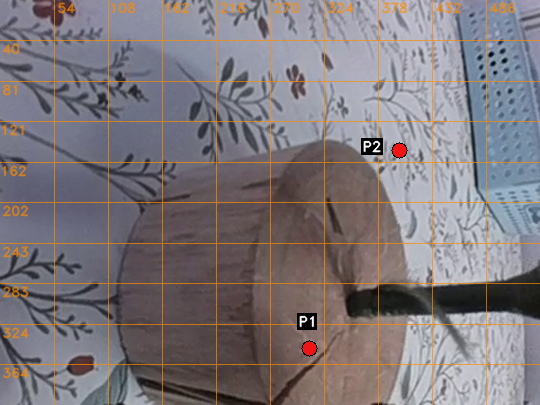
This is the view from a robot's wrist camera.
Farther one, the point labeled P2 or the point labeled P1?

The point labeled P2.

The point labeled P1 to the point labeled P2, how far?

232 mm.

